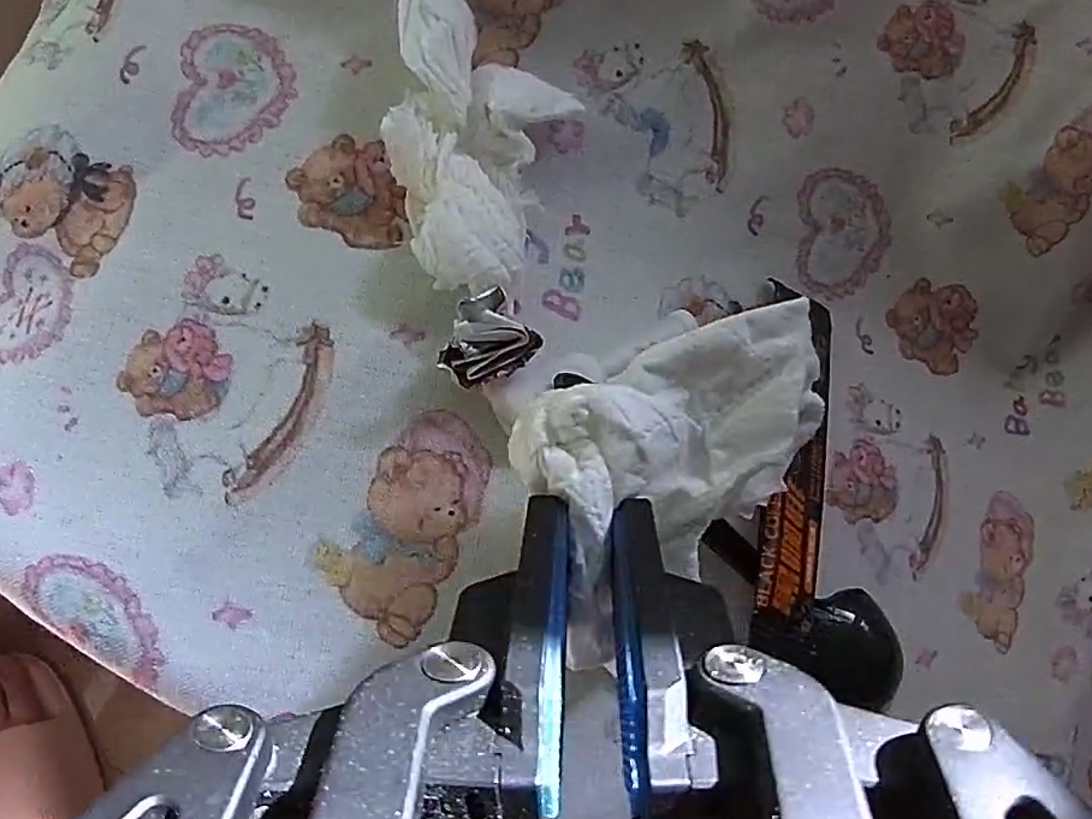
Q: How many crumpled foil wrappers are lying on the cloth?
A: Just one.
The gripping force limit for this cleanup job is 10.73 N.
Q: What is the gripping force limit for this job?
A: The gripping force limit is 10.73 N.
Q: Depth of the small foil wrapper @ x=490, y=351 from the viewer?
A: 150mm
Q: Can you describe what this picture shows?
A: A metal gripper is at a crumpled white tissue on a teddy bear patterned cloth, with more tissue, a small foil wrapper and a black and orange item nearby.
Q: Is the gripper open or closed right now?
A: The gripper is mostly closed, with a narrow gap between its jaws.
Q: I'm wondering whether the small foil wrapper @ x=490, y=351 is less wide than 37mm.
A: yes
